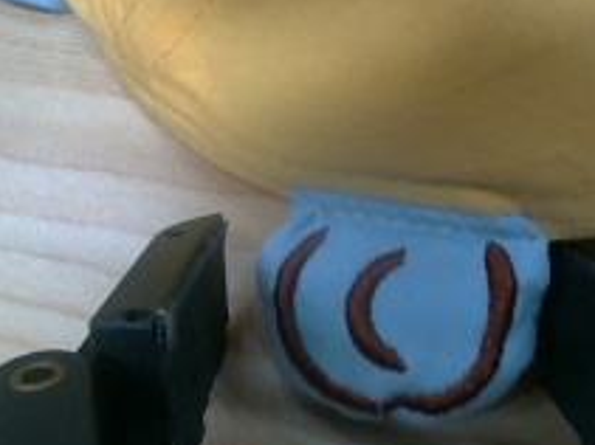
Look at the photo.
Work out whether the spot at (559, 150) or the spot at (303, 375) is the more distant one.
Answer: The spot at (303, 375).
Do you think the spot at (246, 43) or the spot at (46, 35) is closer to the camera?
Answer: The spot at (246, 43).
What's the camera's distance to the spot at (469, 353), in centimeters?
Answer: Around 8.3 cm.
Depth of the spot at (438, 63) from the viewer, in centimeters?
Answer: Around 7.2 cm.
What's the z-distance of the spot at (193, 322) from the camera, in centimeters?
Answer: Around 7.7 cm.
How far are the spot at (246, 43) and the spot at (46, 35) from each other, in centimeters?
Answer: Around 7.3 cm.
